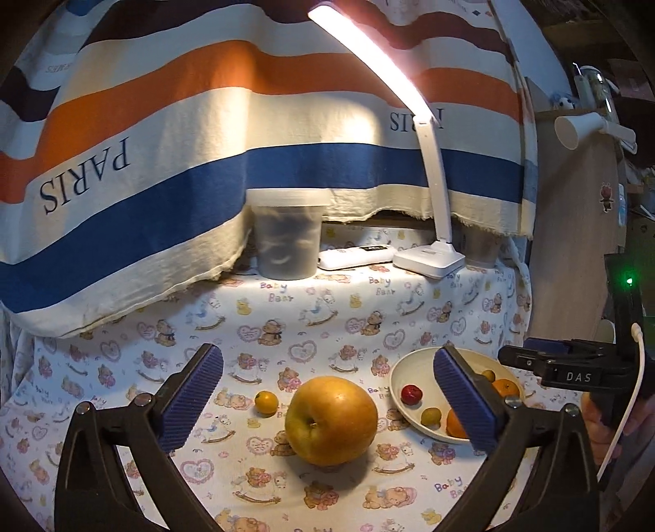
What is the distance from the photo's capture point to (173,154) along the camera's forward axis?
0.186m

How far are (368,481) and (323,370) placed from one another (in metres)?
0.165

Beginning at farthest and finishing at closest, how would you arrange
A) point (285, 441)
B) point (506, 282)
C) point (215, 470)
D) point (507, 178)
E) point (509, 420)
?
point (506, 282), point (507, 178), point (285, 441), point (215, 470), point (509, 420)

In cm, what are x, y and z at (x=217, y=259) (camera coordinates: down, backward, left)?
(-1.4, -24.0, 11.0)

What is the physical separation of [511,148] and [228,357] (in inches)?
19.69

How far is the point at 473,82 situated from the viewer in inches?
9.71

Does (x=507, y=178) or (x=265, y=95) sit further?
(x=507, y=178)

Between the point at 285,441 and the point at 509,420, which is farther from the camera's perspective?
the point at 285,441

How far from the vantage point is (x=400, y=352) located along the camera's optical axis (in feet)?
1.158

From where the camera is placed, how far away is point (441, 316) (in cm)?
36.3

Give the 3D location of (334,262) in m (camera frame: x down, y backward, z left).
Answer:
(-0.014, -0.337, -0.012)

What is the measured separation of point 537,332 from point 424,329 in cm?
28.7

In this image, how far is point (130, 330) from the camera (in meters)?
0.234

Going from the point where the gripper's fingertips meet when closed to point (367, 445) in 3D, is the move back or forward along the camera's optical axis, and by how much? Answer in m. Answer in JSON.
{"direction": "forward", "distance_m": 0.053}

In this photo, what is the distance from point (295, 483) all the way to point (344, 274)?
24.6 cm

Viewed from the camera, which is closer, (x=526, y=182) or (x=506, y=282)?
(x=526, y=182)

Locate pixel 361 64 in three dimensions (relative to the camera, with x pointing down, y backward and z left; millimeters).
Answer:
(-292, -260, -49)

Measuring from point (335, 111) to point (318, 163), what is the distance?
7.8cm

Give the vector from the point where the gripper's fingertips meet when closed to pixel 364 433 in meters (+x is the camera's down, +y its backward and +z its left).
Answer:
(0.101, -0.050, -0.033)

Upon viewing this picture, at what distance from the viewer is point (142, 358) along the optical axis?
24.4 cm

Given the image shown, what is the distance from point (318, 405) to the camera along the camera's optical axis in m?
0.182

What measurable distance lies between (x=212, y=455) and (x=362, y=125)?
0.435 metres

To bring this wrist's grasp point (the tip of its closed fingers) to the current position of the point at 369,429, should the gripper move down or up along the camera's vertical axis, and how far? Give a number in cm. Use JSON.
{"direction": "down", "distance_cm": 10.0}

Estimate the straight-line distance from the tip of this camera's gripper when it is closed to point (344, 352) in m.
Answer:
0.207

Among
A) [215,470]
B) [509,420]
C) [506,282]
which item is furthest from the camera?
[506,282]

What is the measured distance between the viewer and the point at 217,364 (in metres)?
0.103

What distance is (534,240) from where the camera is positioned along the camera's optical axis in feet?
1.247
